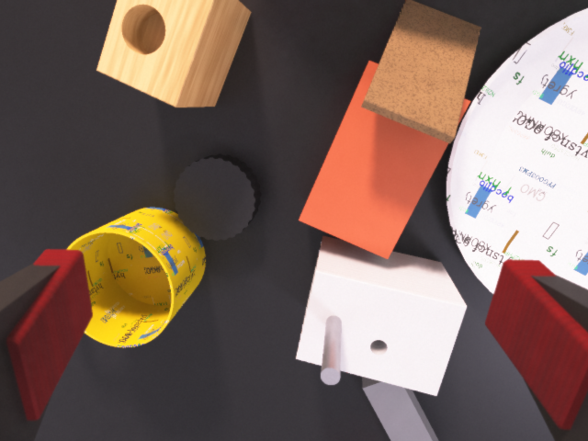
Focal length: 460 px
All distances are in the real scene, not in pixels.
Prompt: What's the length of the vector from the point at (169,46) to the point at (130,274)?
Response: 0.170 meters.

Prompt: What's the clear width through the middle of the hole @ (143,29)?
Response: 0.023 meters.

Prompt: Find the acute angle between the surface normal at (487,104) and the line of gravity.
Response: 28 degrees.

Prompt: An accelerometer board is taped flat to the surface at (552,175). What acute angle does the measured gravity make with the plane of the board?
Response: 90 degrees.

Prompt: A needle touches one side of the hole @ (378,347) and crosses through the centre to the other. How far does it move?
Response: 0.009 meters.

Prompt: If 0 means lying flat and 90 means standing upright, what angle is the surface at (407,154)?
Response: 0 degrees.

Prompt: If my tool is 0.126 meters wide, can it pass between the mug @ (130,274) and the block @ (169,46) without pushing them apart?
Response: No.

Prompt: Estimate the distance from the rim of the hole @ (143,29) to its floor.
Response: 0.022 meters.

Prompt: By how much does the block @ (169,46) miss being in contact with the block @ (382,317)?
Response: 0.110 meters.

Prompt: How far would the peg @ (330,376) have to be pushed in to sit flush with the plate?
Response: 0.051 meters.

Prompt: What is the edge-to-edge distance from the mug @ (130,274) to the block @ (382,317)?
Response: 0.075 meters.

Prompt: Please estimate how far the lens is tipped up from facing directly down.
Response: 16 degrees.

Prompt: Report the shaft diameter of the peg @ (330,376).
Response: 0.008 meters.

